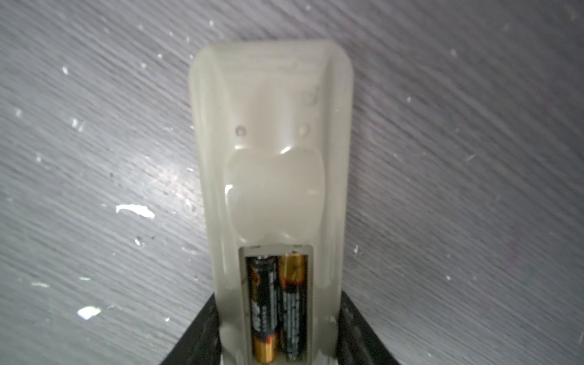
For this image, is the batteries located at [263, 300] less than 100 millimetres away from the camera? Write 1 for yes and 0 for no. 1
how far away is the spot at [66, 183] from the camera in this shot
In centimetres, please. Approximately 8.5 centimetres.
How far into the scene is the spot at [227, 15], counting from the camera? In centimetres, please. Approximately 6.9 centimetres.
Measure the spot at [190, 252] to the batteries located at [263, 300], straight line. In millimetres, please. Approximately 41 millimetres.
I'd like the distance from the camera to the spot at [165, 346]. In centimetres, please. Approximately 10.6 centimetres.
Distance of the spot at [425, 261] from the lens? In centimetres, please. Approximately 9.1 centimetres.
